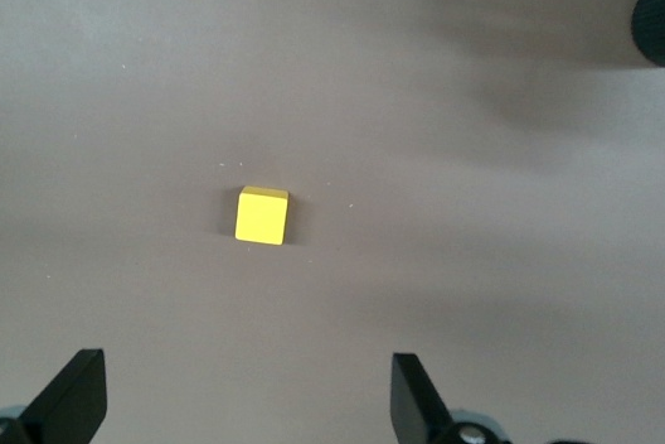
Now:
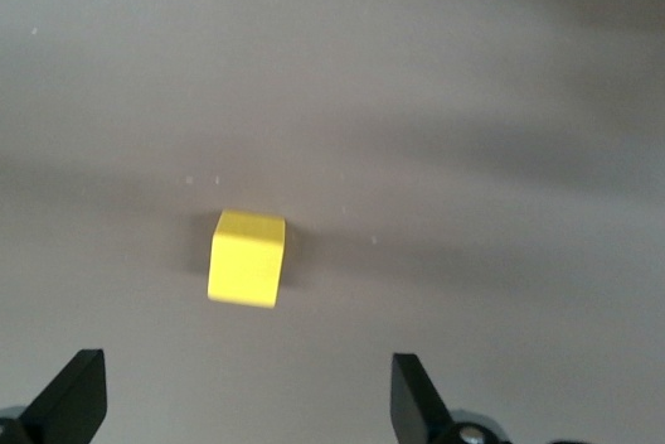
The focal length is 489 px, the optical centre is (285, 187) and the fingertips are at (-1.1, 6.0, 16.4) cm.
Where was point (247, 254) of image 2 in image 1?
[263, 206]
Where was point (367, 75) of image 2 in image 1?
[341, 90]
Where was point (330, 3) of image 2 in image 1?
[314, 44]
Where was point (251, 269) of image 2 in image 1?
[265, 217]
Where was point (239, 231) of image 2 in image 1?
[258, 193]
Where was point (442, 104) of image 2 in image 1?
[393, 108]
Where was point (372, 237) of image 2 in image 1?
[350, 204]
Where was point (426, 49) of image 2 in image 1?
[379, 73]
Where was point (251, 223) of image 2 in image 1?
[265, 191]
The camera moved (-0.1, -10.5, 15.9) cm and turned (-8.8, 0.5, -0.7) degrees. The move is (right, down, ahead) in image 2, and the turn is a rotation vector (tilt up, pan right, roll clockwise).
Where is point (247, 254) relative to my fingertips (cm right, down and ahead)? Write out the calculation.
Same point in image 1: (263, 206)
Lens distortion: small
Corrected for the turn = (263, 206) rotated by (8.8, -0.5, 0.7) degrees = (259, 130)
Parallax in y = 130 - 254 = -124 px
Pixels from centre = 130 - 187 = -57 px
Depth = (focal length × move down - pixels from centre × move ahead) / parallax = (489 × (-10.5) - (-57) × 15.9) / (-124) = (-5134.5 - (-906.3)) / (-124) = -4228.2 / (-124) = 34.1 cm
Right of the camera = (x - centre x) × depth / focal length = (247 - 285) × 34.1 / 489 = -2.6 cm
Down from the camera = (y - centre y) × depth / focal length = (254 - 187) × 34.1 / 489 = 4.7 cm
Offset = (right, down, depth) - fingertips = (-2.6, 4.7, 34.1) - (-1.1, 6.0, 16.4) = (-1.5, -1.3, 17.7) cm
If I closed now, would that point be between the fingertips? no
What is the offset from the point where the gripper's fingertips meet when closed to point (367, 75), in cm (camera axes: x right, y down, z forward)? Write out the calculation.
Same point in image 1: (341, 90)
Lens distortion: small
Corrected for the turn = (341, 90) rotated by (8.8, -0.5, 0.7) degrees = (341, 10)
Parallax in y = 10 - 75 = -65 px
Pixels from centre = 10 - 187 = -177 px
Depth = (focal length × move down - pixels from centre × move ahead) / parallax = (489 × (-10.5) - (-177) × 15.9) / (-65) = (-5134.5 - (-2814.3)) / (-65) = -2320.2 / (-65) = 35.7 cm
Right of the camera = (x - centre x) × depth / focal length = (367 - 285) × 35.7 / 489 = 6.0 cm
Down from the camera = (y - centre y) × depth / focal length = (75 - 187) × 35.7 / 489 = -8.2 cm
Offset = (right, down, depth) - fingertips = (6.0, -8.2, 35.7) - (-1.1, 6.0, 16.4) = (7.1, -14.2, 19.3) cm
If I closed now, would that point be between the fingertips? no
